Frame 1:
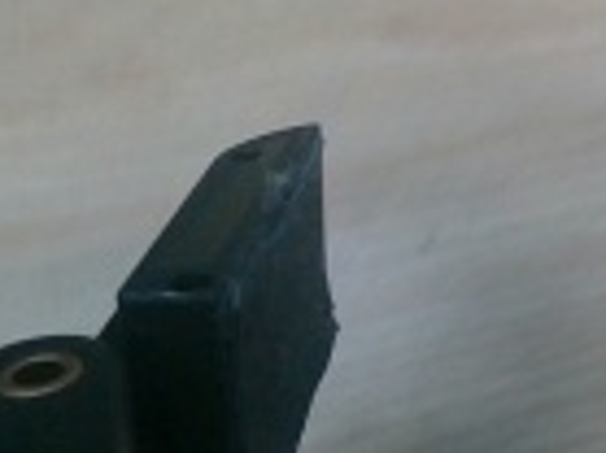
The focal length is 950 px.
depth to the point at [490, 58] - 0.154 m.
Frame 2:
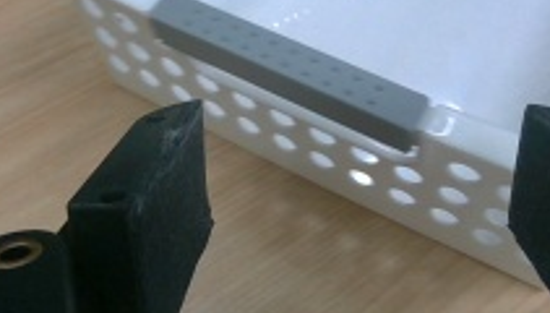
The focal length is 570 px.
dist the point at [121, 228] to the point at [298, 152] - 0.133 m.
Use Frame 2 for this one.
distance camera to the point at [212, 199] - 0.216 m.
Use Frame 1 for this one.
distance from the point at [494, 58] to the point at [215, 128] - 0.047 m.
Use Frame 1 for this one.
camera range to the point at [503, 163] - 0.146 m.
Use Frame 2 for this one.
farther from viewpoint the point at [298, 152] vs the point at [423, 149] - The point at [298, 152].
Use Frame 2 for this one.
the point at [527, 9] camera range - 0.260 m.
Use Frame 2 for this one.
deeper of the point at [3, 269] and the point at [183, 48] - The point at [183, 48].
